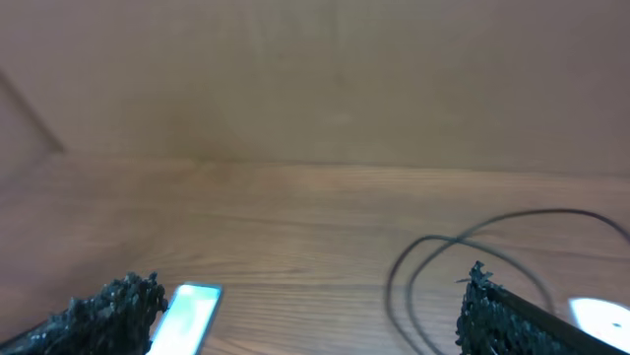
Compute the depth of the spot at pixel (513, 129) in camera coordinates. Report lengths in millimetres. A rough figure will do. 537 mm
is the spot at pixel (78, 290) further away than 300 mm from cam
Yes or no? yes
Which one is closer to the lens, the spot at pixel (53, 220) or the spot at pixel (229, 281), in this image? the spot at pixel (229, 281)
